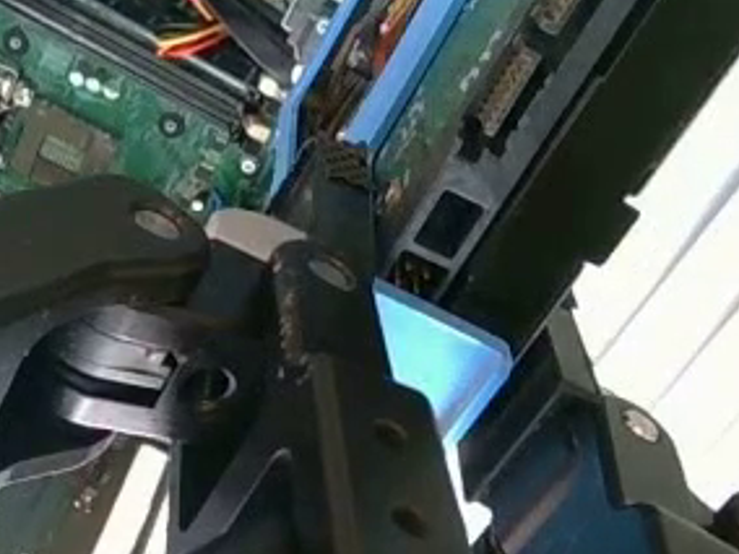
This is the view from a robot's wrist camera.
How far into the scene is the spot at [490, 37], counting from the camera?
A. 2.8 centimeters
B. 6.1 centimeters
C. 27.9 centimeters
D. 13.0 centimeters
D.
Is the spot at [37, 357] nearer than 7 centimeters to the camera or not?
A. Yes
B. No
B.
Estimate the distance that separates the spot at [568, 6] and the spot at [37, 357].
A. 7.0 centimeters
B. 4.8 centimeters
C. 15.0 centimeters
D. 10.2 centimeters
A.
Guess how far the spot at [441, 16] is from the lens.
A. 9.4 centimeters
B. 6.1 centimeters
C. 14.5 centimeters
C.
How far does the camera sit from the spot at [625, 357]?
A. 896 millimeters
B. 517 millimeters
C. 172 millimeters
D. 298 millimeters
B.
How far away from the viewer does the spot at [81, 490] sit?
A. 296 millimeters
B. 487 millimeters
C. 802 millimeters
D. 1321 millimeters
B.
